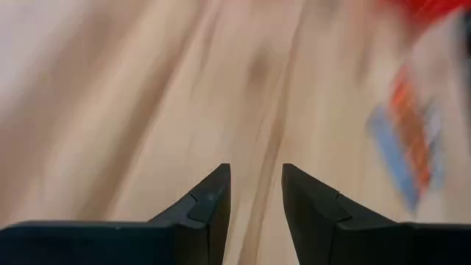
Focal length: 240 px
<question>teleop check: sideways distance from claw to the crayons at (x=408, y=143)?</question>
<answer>15.6 centimeters right</answer>
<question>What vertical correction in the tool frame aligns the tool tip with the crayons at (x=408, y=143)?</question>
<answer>3.1 centimeters down</answer>
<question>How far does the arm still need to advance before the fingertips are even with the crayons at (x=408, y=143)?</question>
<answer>11.6 centimeters</answer>
